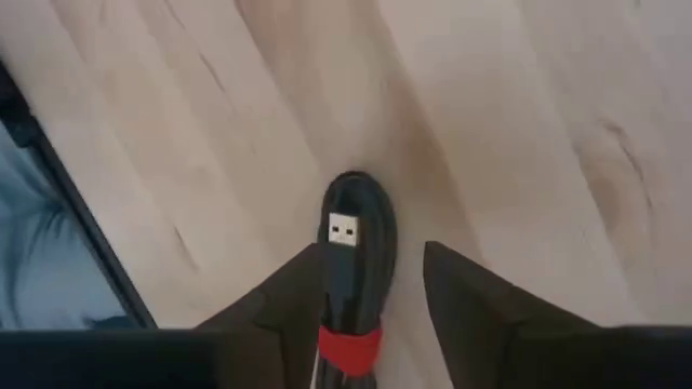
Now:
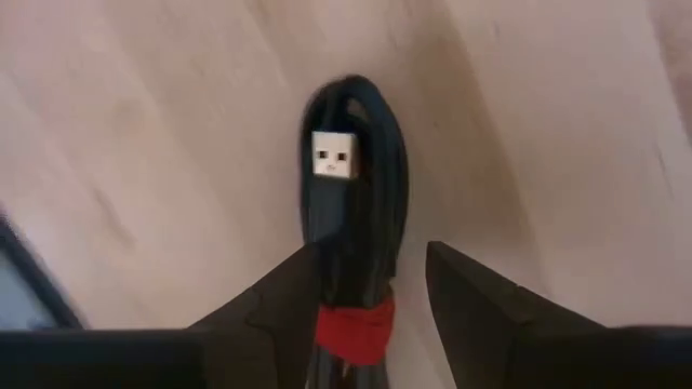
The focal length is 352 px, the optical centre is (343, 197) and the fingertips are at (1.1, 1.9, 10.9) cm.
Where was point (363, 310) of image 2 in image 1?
[358, 336]
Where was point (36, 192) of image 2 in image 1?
[129, 223]
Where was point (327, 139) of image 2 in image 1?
[338, 219]
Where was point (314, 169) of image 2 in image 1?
[329, 237]
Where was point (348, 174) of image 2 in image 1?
[354, 243]
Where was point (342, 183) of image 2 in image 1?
[349, 249]
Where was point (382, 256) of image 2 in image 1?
[374, 298]
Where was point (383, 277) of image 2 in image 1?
[374, 312]
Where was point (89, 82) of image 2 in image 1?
[176, 150]
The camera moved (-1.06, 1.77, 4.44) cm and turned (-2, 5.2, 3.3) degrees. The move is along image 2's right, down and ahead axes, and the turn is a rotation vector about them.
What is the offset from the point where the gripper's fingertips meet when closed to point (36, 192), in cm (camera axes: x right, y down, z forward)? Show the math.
Same point in image 1: (129, 223)
Lens distortion: small
Without the rotation = (129, 223) rotated by (2, -5.2, -3.3) degrees = (85, 226)
Parallax in x = 85 - 36 = 49 px
Pixels from centre = 85 - 343 = -258 px
Depth = (focal length * move right - pixels from centre * move ahead) / parallax = (352 * (-1.06) - (-258) * 4.44) / 49 = (-373.12 - (-1145.52)) / 49 = 772.4 / 49 = 15.8 cm
Right of the camera = (x - centre x) * depth / focal length = (36 - 343) * 15.8 / 352 = -13.8 cm
Down from the camera = (y - centre y) * depth / focal length = (192 - 197) * 15.8 / 352 = -0.2 cm
Offset = (right, down, depth) - fingertips = (-13.8, -0.2, 15.8) - (1.1, 1.9, 10.9) = (-14.9, -2.1, 4.9) cm
Between the fingers? no
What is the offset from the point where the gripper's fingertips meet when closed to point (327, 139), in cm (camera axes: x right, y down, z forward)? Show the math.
Same point in image 1: (338, 219)
Lens distortion: small
Without the rotation = (338, 219) rotated by (2, -5.2, -3.3) degrees = (307, 208)
Parallax in y = 208 - 139 = 69 px
Pixels from centre = 208 - 197 = 11 px
Depth = (focal length * move down - pixels from centre * move ahead) / parallax = (352 * 1.77 - 11 * 4.44) / 69 = (623.04 - 48.84) / 69 = 574.2 / 69 = 8.3 cm
Right of the camera = (x - centre x) * depth / focal length = (327 - 343) * 8.3 / 352 = -0.4 cm
Down from the camera = (y - centre y) * depth / focal length = (139 - 197) * 8.3 / 352 = -1.4 cm
Offset = (right, down, depth) - fingertips = (-0.4, -1.4, 8.3) - (1.1, 1.9, 10.9) = (-1.5, -3.3, -2.6) cm
Between the fingers? no
